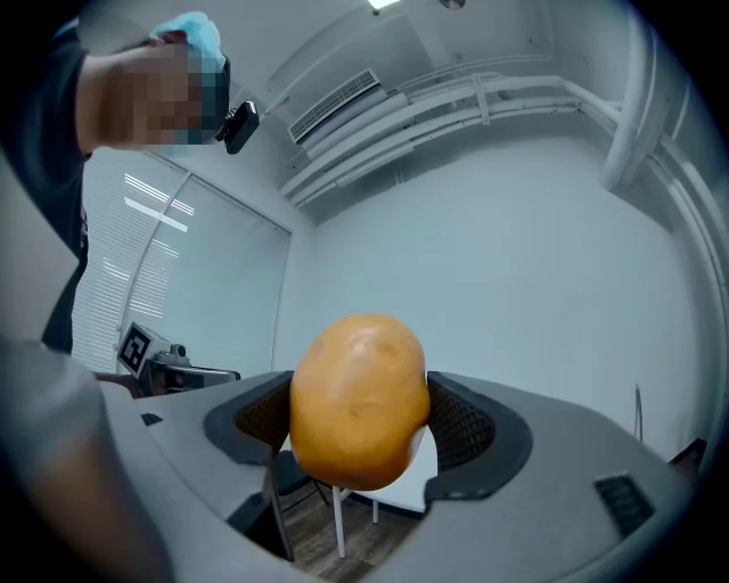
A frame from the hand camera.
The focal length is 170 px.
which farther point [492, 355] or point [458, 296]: point [458, 296]
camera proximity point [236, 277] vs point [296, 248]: point [236, 277]
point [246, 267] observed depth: 1.30 m
